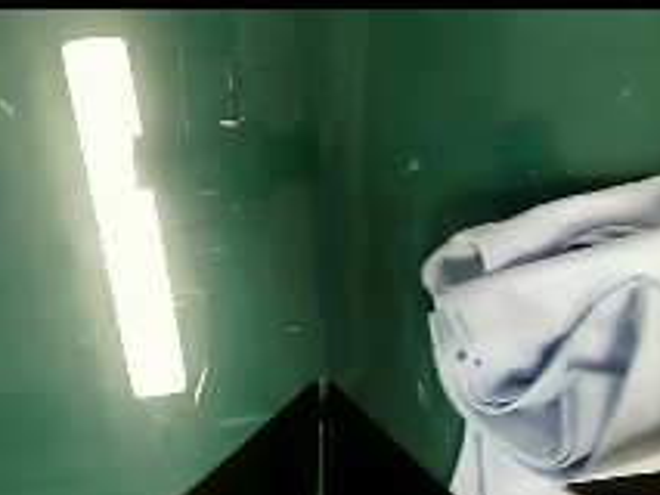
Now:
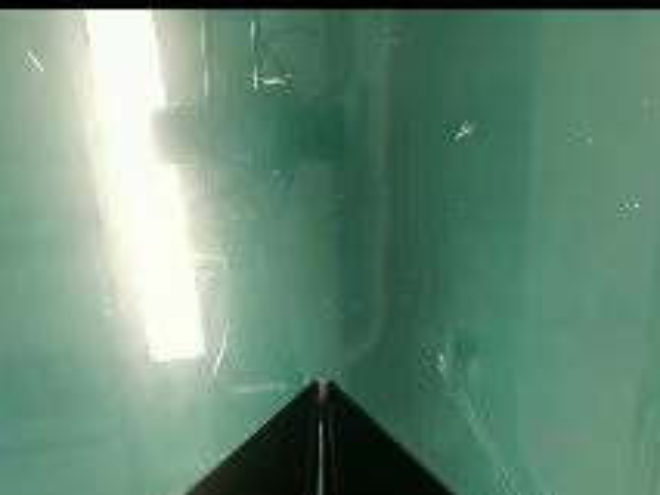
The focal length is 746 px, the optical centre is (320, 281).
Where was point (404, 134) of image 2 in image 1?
[377, 165]
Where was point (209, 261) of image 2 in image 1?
[188, 294]
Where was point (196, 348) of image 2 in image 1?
[178, 382]
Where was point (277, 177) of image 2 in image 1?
[254, 209]
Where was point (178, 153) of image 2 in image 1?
[156, 187]
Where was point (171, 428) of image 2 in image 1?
[153, 464]
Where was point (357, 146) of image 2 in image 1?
[332, 178]
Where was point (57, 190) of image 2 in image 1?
[36, 226]
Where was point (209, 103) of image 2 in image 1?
[186, 138]
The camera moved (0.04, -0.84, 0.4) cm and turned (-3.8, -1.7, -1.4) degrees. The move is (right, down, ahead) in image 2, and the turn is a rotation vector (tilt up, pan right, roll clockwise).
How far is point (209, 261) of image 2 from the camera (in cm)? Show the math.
In image 1: (188, 294)
Lens distortion: small
Without the rotation = (188, 294) rotated by (3.8, 1.7, 1.4) degrees = (211, 242)
Disparity in y = 242 − 261 = -19 px
Pixels from centre = 242 − 281 = -39 px
Depth = (focal length × move down − pixels from centre × move ahead) ÷ disparity = (746 × (-0.84) − (-39) × 0.4) ÷ (-19) = (-626.64 − (-15.6)) ÷ (-19) = -611.04 ÷ (-19) = 32.2 cm
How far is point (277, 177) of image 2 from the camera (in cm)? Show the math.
In image 1: (254, 209)
Lens distortion: small
Without the rotation = (254, 209) rotated by (3.8, 1.7, 1.4) degrees = (278, 158)
Disparity in y = 158 − 177 = -19 px
Pixels from centre = 158 − 281 = -123 px
Depth = (focal length × move down − pixels from centre × move ahead) ÷ disparity = (746 × (-0.84) − (-123) × 0.4) ÷ (-19) = (-626.64 − (-49.2)) ÷ (-19) = -577.44 ÷ (-19) = 30.4 cm
